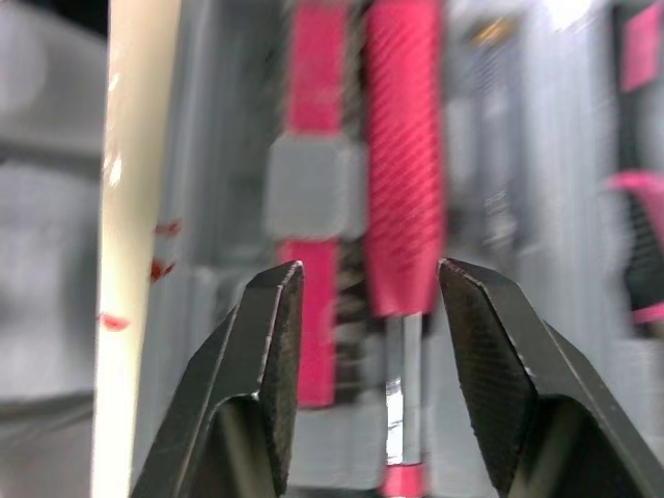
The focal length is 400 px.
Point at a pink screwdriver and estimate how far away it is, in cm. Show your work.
Location: (407, 220)
Opposite edges: (366, 248), (441, 248)
Apparent size = 441 - 366 = 75 px
True size: about 2.0 cm
Depth = focal length * true size / apparent size = 400 * 2.0 / 75 = 10.7 cm
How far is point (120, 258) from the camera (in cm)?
12.1
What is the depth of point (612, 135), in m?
0.11
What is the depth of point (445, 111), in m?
0.12
